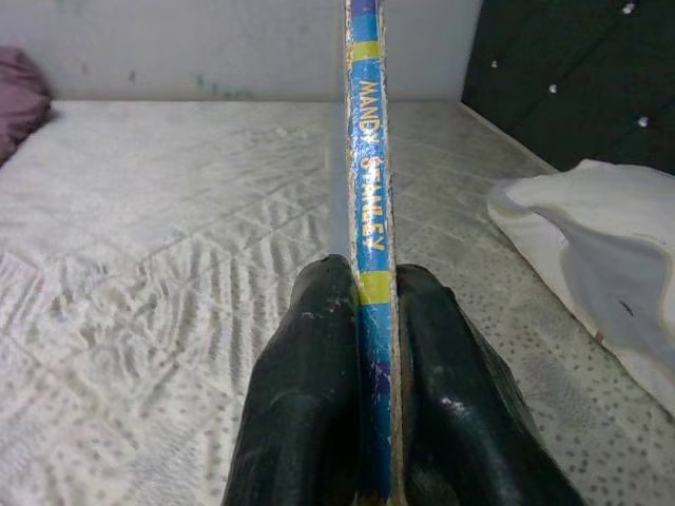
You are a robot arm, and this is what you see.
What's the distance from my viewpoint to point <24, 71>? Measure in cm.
It's roughly 110.1 cm from the lens.
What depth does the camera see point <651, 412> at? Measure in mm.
Maybe 510 mm.
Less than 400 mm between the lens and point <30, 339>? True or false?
False.
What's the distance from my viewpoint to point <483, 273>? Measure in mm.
Approximately 701 mm.
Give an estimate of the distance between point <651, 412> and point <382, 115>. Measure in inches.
~23.1 in
